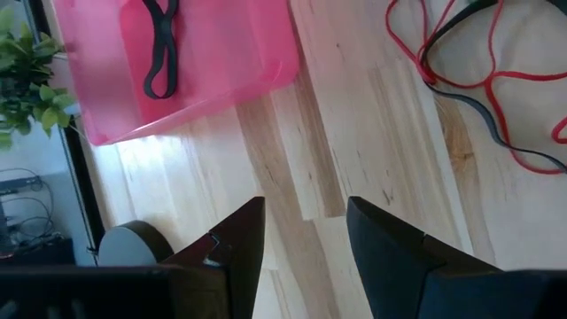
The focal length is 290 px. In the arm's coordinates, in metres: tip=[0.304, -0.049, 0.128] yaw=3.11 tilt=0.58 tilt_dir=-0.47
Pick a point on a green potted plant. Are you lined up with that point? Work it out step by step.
Green potted plant: at (34, 103)
Going straight down, the gripper lands at: (388, 168)
Gap right in the image ~ -0.374 m
Gap up in the image ~ 0.064 m
Image right, in the arm's axes = (cos(yaw), sin(yaw)) = (cos(3.11), sin(3.11)) = (-1.000, 0.032)
Image up, in the arm's axes = (-sin(yaw), cos(yaw)) = (-0.032, -1.000)
Move = gap right * image right + gap up * image up = -0.374 * (-1.000, 0.032) + 0.064 * (-0.032, -1.000) = (0.372, -0.076) m
New position = tip + move = (0.304, -0.049) + (0.372, -0.076) = (0.676, -0.125) m
Distance to move = sqrt(0.372**2 + (-0.076)**2) = 0.380 m
Lined up (within 0.02 m)? 0.380 >= 0.02, so no
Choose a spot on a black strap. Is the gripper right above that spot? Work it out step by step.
Black strap: at (162, 19)
Going straight down, the gripper lands at: (388, 168)
Gap right in the image ~ -0.242 m
Gap up in the image ~ 0.154 m
Image right, in the arm's axes = (cos(yaw), sin(yaw)) = (cos(3.11), sin(3.11)) = (-1.000, 0.032)
Image up, in the arm's axes = (-sin(yaw), cos(yaw)) = (-0.032, -1.000)
Move = gap right * image right + gap up * image up = -0.242 * (-1.000, 0.032) + 0.154 * (-0.032, -1.000) = (0.237, -0.162) m
New position = tip + move = (0.304, -0.049) + (0.237, -0.162) = (0.541, -0.211) m
Distance to move = sqrt(0.237**2 + (-0.162)**2) = 0.287 m
Lined up (within 0.02 m)? 0.287 >= 0.02, so no
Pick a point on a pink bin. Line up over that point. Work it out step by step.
Pink bin: at (235, 40)
Going straight down, the gripper lands at: (388, 168)
Gap right in the image ~ -0.149 m
Gap up in the image ~ 0.119 m
Image right, in the arm's axes = (cos(yaw), sin(yaw)) = (cos(3.11), sin(3.11)) = (-1.000, 0.032)
Image up, in the arm's axes = (-sin(yaw), cos(yaw)) = (-0.032, -1.000)
Move = gap right * image right + gap up * image up = -0.149 * (-1.000, 0.032) + 0.119 * (-0.032, -1.000) = (0.145, -0.124) m
New position = tip + move = (0.304, -0.049) + (0.145, -0.124) = (0.449, -0.173) m
Distance to move = sqrt(0.145**2 + (-0.124)**2) = 0.191 m
Lined up to begin with (within 0.02 m)? 0.191 >= 0.02, so no
